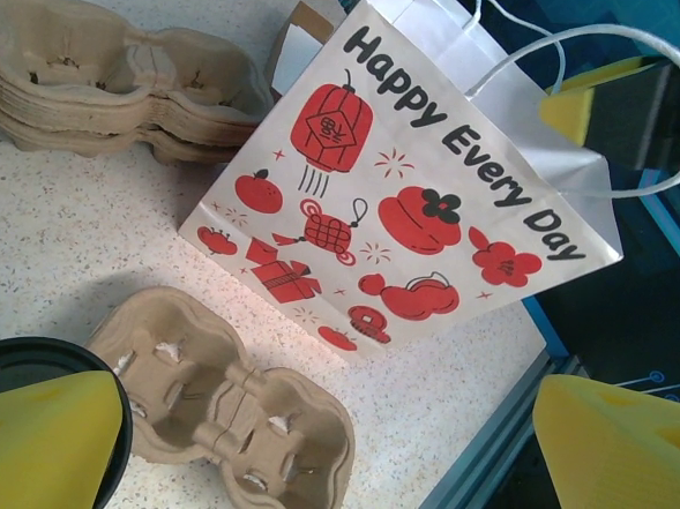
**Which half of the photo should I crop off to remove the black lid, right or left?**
left

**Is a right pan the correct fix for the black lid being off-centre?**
no

